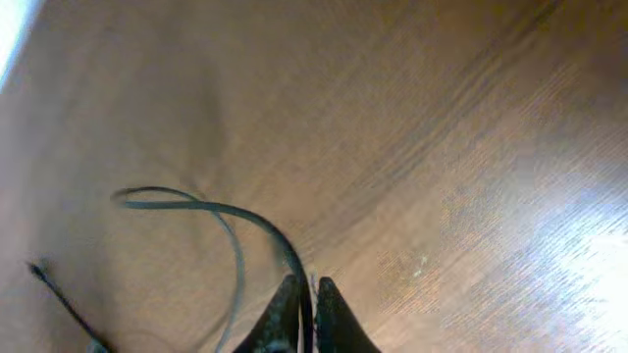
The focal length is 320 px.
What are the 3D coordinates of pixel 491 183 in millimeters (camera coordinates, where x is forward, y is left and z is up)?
(240, -137, -6)

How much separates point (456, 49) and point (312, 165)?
0.468 ft

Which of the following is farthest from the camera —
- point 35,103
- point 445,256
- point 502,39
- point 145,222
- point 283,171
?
point 35,103

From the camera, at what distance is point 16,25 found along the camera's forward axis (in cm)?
35.0

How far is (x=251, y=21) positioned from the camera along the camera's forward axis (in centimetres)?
27.6

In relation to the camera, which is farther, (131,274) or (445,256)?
(131,274)

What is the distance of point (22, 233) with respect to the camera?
1.277 ft

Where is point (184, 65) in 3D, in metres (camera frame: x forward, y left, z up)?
(0.299, 0.119, 0.104)

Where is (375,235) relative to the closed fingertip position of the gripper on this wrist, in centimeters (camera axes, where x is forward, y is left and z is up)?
(17.4, -5.4, -1.6)

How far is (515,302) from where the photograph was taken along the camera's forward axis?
245 millimetres

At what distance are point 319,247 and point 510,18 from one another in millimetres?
229

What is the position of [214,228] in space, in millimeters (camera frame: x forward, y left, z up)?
(312, 95, -52)

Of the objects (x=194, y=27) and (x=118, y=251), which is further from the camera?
(x=118, y=251)

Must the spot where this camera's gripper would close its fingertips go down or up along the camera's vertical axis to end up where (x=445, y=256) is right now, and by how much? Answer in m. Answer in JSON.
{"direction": "down", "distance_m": 0.030}

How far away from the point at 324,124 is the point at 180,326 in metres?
0.264

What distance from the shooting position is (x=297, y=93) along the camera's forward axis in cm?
27.2

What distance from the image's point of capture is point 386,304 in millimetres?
274

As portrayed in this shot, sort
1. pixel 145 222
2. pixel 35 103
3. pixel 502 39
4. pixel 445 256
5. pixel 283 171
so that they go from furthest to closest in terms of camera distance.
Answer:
1. pixel 35 103
2. pixel 145 222
3. pixel 283 171
4. pixel 445 256
5. pixel 502 39

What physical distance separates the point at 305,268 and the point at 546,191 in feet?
0.657

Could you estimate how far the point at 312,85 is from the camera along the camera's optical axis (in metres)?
0.268

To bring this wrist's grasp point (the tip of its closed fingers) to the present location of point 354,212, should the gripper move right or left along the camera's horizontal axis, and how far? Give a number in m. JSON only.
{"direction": "right", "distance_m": 0.037}

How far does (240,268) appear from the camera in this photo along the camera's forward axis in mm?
309

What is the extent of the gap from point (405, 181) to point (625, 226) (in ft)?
0.494

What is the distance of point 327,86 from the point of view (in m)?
0.265

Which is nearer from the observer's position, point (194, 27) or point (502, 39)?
point (502, 39)

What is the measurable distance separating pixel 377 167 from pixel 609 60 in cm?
16.9

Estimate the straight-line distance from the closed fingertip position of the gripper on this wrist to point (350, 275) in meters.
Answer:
0.195
